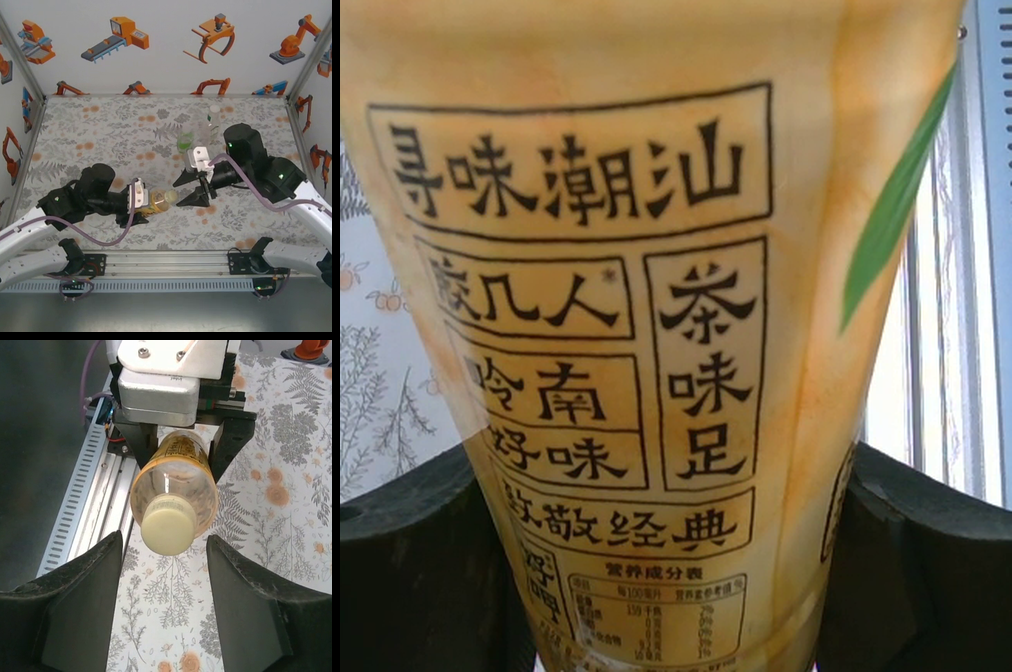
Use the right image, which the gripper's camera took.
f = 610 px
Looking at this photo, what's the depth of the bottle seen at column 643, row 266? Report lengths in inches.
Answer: Looks like 2.2 in.
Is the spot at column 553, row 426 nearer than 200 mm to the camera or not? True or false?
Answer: true
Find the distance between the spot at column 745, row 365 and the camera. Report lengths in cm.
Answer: The depth is 6.4 cm.
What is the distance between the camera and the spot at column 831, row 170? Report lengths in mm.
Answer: Somewhere near 55 mm.
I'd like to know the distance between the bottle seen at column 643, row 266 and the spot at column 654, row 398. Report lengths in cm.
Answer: 1.6 cm
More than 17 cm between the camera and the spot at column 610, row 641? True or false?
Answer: false
